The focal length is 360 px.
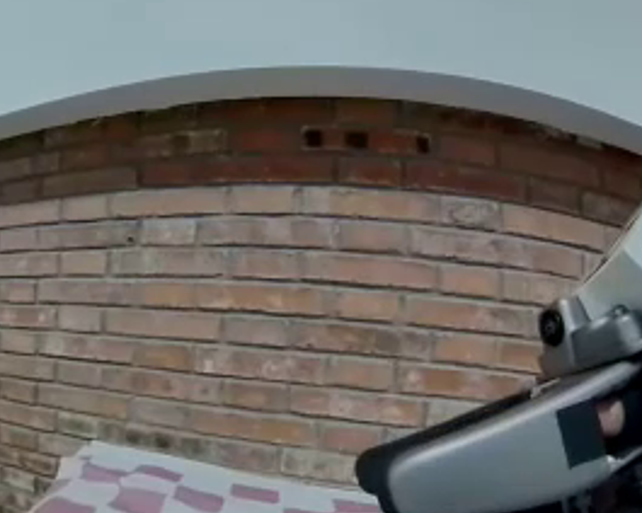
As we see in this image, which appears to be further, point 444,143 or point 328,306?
point 444,143

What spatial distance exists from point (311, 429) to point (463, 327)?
1.071 ft

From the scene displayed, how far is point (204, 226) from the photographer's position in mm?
671

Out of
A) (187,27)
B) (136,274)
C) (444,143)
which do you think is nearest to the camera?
(187,27)

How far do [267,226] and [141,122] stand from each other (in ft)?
1.096

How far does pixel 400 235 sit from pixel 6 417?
936 mm

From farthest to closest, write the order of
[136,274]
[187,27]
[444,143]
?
[444,143] → [136,274] → [187,27]

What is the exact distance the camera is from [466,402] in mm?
678

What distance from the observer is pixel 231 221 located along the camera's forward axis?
0.677 m

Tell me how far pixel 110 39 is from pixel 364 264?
59.3cm

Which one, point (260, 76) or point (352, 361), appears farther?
point (352, 361)

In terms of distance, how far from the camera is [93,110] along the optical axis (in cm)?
60.2

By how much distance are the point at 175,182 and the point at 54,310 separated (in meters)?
0.373

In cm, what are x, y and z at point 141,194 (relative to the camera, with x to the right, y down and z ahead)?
(-33.2, -13.5, 66.8)

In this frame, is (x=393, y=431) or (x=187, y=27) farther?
(x=393, y=431)

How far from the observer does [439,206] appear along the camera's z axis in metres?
0.718

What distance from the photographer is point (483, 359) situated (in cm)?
69.2

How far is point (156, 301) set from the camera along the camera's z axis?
2.109ft

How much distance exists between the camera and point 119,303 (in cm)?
63.5

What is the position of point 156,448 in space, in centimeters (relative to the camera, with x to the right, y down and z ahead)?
(-30.0, 37.7, 60.3)

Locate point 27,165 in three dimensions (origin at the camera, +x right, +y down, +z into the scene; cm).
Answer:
(-61.4, -24.8, 65.5)

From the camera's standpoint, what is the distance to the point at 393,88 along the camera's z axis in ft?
2.101

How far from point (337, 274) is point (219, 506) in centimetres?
44.0
